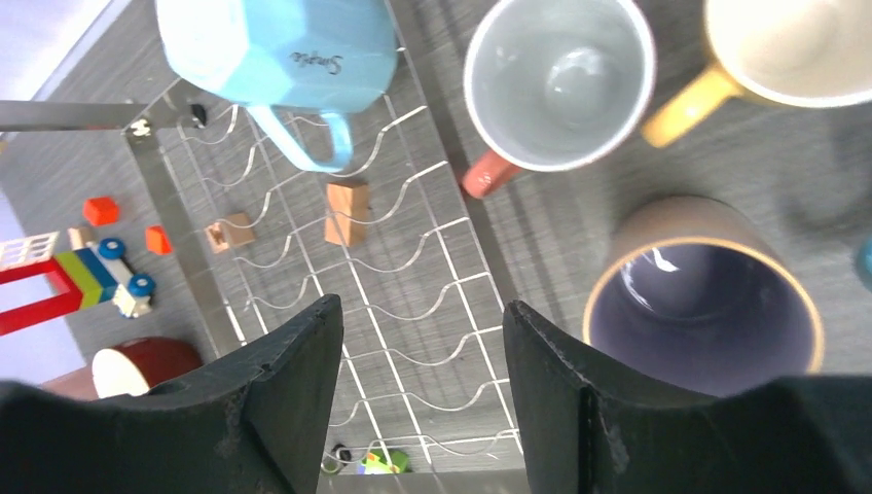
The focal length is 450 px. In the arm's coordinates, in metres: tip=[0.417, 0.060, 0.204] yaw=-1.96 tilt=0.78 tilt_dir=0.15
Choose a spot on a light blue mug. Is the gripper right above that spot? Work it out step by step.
Light blue mug: pixel (298, 56)
Going straight down, the gripper lands at: (546, 223)
Gap right in the picture ≈ -0.093 m
Gap up in the picture ≈ 0.096 m
Picture right, in the arm's axes = (cos(yaw), sin(yaw)) = (cos(-1.96), sin(-1.96)) = (-0.379, -0.925)
Picture up, in the arm's axes = (-sin(yaw), cos(yaw)) = (0.925, -0.379)
Move = gap right × picture right + gap up × picture up = -0.093 × (-0.379, -0.925) + 0.096 × (0.925, -0.379) = (0.124, 0.050) m
Target = tip + move = (0.417, 0.060) + (0.124, 0.050) = (0.541, 0.110) m
Length of the move = √(0.124² + 0.050²) = 0.134 m
Lined up (within 0.02 m)? 0.134 ≥ 0.02, so no
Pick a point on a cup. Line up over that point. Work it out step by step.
Cup: pixel (558, 71)
Going straight down, the gripper lands at: (546, 223)
Gap right in the picture ≈ 0.005 m
Gap up in the picture ≈ 0.101 m
Picture right, in the arm's axes = (cos(yaw), sin(yaw)) = (cos(-1.96), sin(-1.96)) = (-0.379, -0.925)
Picture up, in the arm's axes = (-sin(yaw), cos(yaw)) = (0.925, -0.379)
Move = gap right × picture right + gap up × picture up = 0.005 × (-0.379, -0.925) + 0.101 × (0.925, -0.379) = (0.092, -0.043) m
Target = tip + move = (0.417, 0.060) + (0.092, -0.043) = (0.509, 0.017) m
Length of the move = √(0.092² + (-0.043)²) = 0.102 m
Already lined up (within 0.02 m)? 0.102 ≥ 0.02, so no
